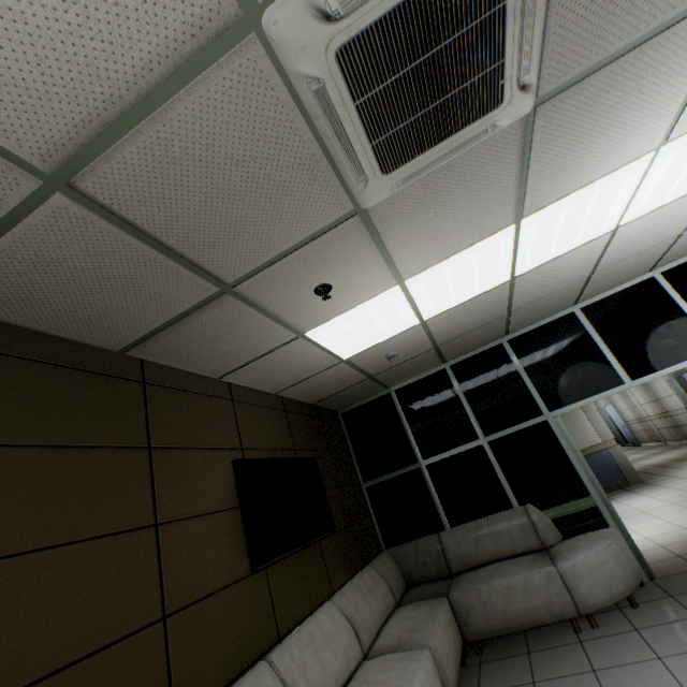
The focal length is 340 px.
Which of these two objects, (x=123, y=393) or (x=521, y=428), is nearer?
(x=123, y=393)

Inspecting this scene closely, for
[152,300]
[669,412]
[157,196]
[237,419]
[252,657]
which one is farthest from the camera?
[669,412]

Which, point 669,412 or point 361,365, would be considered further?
point 669,412

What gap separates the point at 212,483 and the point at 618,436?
72.3 feet

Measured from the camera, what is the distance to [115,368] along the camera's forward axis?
2426 millimetres

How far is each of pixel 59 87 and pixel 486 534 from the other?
18.1 feet

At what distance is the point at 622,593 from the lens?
3.49 meters

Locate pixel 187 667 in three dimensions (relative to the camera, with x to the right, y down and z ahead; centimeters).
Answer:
(-90, 186, 198)

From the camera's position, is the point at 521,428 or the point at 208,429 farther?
the point at 521,428

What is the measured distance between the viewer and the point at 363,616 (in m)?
3.37

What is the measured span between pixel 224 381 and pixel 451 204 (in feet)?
8.63

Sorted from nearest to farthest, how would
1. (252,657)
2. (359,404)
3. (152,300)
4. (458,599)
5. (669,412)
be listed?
(152,300), (252,657), (458,599), (359,404), (669,412)

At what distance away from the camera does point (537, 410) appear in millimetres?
4879

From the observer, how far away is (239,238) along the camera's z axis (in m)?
1.92

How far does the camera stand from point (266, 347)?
3125 mm

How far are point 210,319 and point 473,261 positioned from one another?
221 cm

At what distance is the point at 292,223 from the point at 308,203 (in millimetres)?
156

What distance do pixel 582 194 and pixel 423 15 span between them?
2067 mm

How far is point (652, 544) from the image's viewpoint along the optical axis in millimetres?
4859

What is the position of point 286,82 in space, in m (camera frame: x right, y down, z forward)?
(-0.22, -1.01, 1.33)

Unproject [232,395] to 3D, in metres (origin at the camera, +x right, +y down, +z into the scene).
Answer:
(-1.13, 0.53, 3.51)

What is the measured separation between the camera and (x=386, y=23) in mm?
1207

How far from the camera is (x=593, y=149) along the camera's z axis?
86.9 inches
